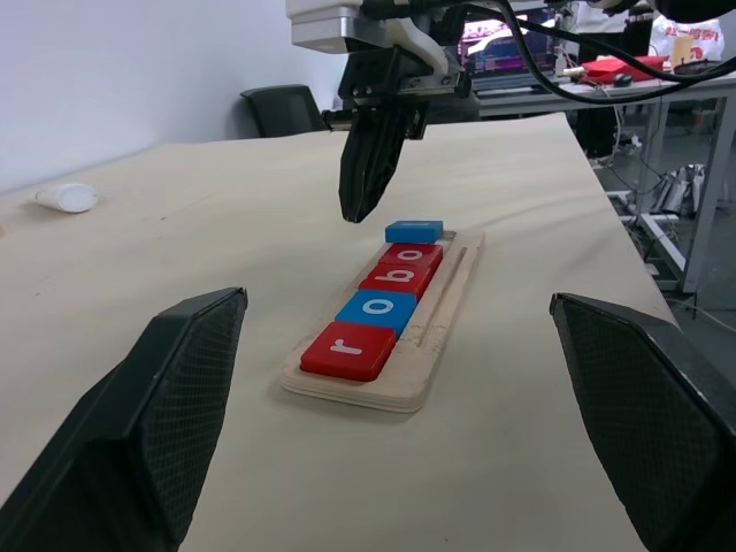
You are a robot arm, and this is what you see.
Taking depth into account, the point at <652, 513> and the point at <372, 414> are 0.12 m apart.
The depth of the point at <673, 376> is 0.06 m.
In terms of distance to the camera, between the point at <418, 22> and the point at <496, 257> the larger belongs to the point at <496, 257>.
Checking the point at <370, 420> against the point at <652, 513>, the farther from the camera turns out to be the point at <370, 420>.
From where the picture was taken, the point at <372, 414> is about 0.18 m away.
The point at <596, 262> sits 0.28 m from the camera.
